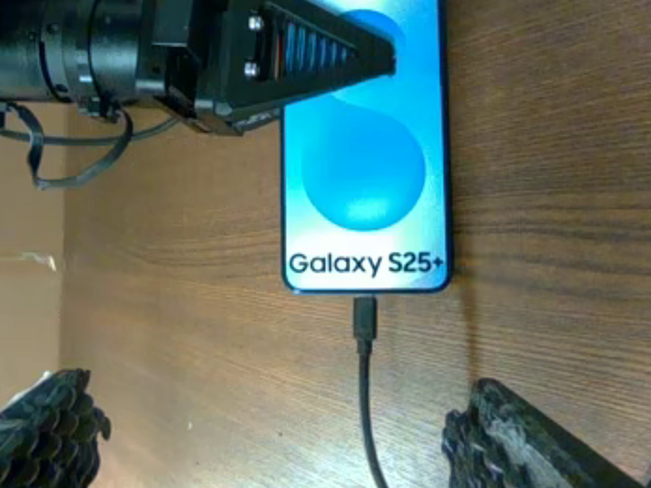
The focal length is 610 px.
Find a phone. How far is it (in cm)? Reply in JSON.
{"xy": [367, 214], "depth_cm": 27.1}
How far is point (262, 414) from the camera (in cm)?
40.3
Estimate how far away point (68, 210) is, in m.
0.893
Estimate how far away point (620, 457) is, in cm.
20.6
